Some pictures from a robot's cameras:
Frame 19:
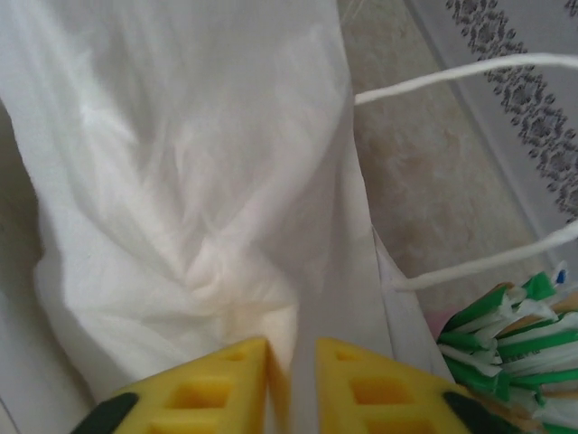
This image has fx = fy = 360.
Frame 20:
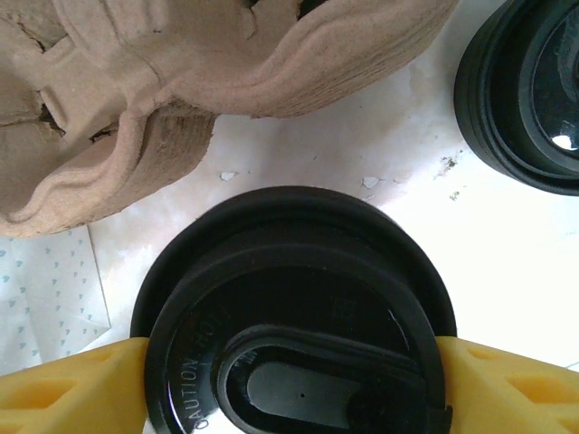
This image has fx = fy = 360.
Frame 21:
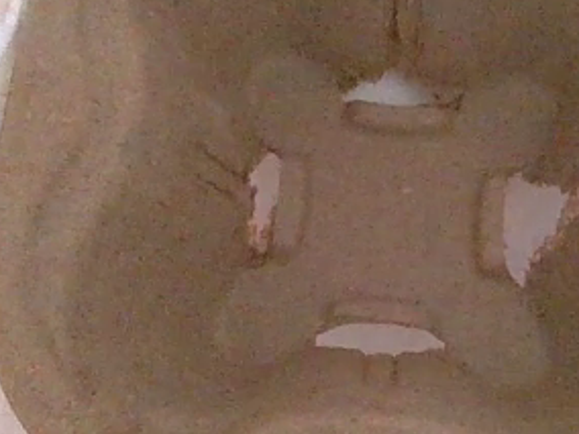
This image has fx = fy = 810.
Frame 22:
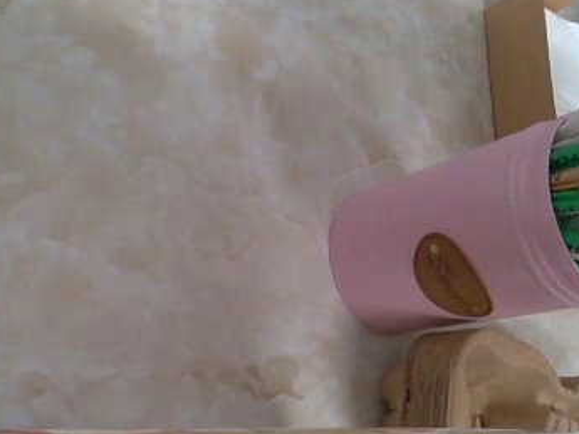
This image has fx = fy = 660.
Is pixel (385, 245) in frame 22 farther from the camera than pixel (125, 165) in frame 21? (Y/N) Y
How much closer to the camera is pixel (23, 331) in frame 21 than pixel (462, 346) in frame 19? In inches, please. 5.1in
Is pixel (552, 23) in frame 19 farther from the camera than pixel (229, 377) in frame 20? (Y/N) Y
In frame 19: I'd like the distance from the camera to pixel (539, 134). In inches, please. 21.4in
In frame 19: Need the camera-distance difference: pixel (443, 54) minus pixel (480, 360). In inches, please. 16.9in
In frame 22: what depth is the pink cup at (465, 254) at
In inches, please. 14.5in
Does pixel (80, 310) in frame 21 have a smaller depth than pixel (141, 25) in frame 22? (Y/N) Y
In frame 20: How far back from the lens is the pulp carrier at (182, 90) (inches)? 4.1in
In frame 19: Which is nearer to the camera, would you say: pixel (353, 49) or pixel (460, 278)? pixel (460, 278)
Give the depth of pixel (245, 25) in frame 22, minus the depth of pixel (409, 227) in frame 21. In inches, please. 12.3in
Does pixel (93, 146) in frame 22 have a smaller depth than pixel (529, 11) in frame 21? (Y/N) N
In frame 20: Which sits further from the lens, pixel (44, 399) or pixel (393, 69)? pixel (393, 69)
